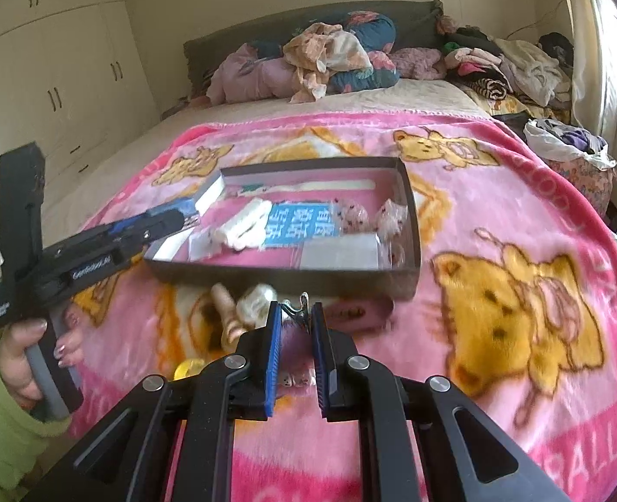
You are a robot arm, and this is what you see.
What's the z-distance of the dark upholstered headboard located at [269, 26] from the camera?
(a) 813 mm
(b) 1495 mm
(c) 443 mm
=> b
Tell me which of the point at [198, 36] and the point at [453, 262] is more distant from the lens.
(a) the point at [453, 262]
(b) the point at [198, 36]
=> b
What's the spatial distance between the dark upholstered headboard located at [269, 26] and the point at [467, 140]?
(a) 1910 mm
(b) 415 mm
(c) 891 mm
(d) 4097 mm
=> a
